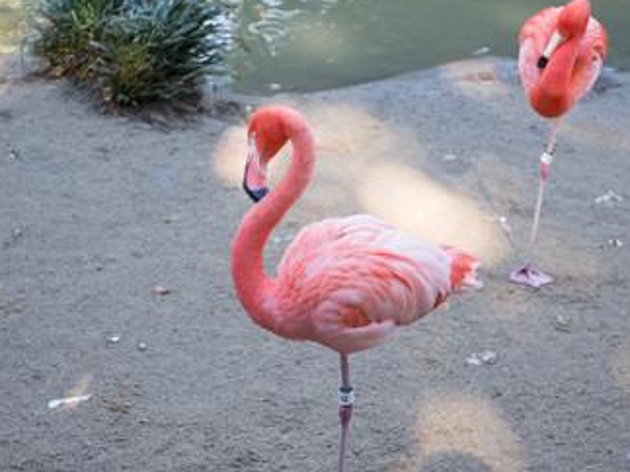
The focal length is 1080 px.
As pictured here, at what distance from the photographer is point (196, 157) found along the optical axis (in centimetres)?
586

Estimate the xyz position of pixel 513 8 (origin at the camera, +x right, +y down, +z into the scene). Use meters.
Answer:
(1.62, -1.85, 8.80)

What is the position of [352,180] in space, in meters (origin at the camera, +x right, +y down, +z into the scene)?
(0.20, -0.29, 5.70)

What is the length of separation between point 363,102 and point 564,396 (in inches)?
114

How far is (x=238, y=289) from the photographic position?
3209 mm

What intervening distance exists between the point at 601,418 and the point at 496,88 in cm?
326

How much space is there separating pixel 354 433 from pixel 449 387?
0.49 meters

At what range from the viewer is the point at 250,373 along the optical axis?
4.30m

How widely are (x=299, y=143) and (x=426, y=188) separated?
2.62m

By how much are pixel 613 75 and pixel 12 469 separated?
5185 millimetres

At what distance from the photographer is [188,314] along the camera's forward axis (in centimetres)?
462

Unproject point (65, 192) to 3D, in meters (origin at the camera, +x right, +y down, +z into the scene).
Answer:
(-1.26, -0.22, 5.47)

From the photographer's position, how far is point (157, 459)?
12.4 feet

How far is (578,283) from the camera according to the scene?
495 cm

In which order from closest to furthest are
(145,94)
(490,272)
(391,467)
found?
1. (391,467)
2. (490,272)
3. (145,94)

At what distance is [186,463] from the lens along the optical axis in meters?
3.78

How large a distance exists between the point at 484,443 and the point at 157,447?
3.90 feet

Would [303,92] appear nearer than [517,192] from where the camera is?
No

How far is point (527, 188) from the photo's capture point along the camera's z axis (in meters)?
5.75

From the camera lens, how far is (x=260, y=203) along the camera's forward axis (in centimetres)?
315

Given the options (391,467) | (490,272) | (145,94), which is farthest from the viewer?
(145,94)

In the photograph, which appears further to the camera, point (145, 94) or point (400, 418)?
point (145, 94)

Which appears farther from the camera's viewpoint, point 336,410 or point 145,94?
point 145,94
